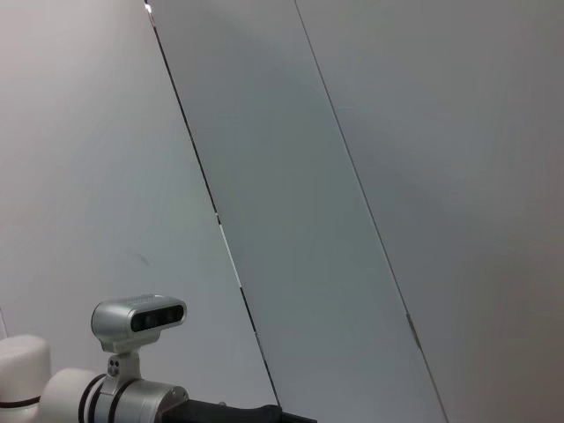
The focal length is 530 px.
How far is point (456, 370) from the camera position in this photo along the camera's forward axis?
0.678 m

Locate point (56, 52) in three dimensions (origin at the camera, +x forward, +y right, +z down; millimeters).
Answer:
(971, -416, -289)

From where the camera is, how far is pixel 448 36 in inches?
23.77

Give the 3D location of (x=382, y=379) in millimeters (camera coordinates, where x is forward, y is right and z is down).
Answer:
(794, 140, 247)

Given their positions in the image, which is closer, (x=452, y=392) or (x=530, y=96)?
(x=530, y=96)

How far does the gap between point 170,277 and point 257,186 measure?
23.6 cm

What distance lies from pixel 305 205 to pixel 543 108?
15.91 inches

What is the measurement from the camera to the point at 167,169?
1038mm

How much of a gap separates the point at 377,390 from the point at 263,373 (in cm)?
30.2

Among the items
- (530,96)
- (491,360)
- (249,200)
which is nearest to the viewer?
(530,96)

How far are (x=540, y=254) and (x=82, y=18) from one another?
891 millimetres

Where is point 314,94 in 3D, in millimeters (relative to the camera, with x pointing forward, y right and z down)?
(792, 39, -175)

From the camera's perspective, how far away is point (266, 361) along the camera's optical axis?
1045 mm

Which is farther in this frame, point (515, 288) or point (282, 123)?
point (282, 123)

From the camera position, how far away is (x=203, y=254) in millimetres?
1035

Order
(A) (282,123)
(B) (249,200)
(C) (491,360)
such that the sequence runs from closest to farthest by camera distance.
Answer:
(C) (491,360)
(A) (282,123)
(B) (249,200)

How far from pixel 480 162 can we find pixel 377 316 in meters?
0.287

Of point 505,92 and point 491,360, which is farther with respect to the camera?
point 491,360

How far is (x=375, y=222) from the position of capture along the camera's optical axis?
0.740m

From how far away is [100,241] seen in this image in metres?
0.933

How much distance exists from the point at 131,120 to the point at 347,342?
574 millimetres

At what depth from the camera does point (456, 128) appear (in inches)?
24.14

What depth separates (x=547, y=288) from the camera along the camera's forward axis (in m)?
0.557
